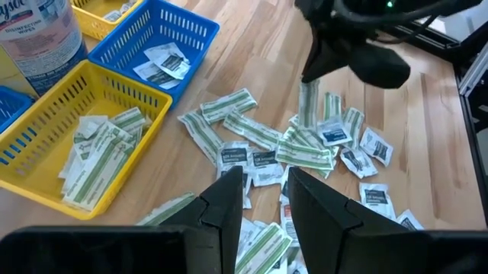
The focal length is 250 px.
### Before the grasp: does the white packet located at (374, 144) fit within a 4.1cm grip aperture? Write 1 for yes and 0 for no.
0

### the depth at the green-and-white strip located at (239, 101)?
around 37.8cm

